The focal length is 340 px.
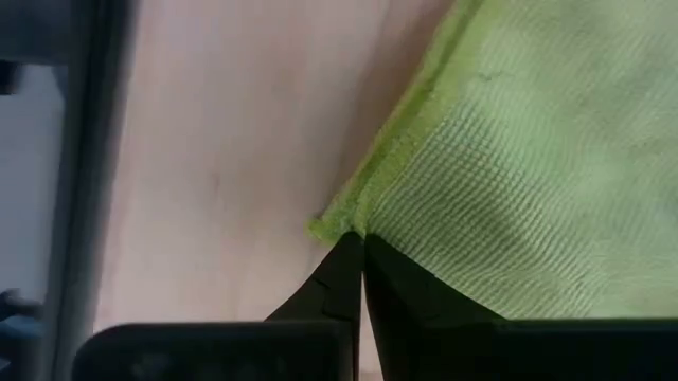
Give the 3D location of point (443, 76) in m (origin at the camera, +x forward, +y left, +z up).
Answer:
(0.089, -0.027, 0.030)

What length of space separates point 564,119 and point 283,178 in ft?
0.264

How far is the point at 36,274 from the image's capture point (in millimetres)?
118

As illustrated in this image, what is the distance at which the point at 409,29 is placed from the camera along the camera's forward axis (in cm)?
9.1

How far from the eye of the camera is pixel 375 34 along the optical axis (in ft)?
0.301

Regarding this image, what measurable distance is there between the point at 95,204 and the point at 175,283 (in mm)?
36

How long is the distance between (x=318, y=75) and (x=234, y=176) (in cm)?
3.9

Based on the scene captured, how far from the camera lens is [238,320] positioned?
0.117 m

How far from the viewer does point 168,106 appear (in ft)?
0.332

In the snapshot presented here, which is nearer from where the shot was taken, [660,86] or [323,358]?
[323,358]

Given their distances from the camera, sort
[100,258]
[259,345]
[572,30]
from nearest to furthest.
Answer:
1. [259,345]
2. [572,30]
3. [100,258]

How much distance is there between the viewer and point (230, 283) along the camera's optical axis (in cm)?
11.4

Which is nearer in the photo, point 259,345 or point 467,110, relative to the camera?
point 259,345

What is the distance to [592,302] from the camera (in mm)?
104

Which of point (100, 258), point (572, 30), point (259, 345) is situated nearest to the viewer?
point (259, 345)

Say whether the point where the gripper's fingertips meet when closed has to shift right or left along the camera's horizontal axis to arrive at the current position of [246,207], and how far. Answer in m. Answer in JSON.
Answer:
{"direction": "left", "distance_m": 0.039}

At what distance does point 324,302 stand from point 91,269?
0.098m

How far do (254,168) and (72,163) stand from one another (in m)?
0.058

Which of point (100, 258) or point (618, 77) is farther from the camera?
point (100, 258)

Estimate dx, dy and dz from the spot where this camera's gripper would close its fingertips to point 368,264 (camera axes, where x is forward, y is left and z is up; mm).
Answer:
(-20, 3, 0)

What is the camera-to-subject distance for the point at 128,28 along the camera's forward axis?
9.7 cm

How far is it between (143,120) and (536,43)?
11.3 cm

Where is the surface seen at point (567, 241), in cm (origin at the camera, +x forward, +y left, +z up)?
(9.9, -6.7, -1.5)

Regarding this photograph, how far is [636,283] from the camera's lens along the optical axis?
0.340 ft

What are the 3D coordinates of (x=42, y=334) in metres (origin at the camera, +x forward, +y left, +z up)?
(0.123, 0.107, -0.052)

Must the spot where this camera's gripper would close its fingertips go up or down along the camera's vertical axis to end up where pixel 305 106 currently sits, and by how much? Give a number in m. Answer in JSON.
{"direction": "up", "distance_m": 0.043}

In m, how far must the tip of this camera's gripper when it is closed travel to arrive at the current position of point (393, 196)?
0.021
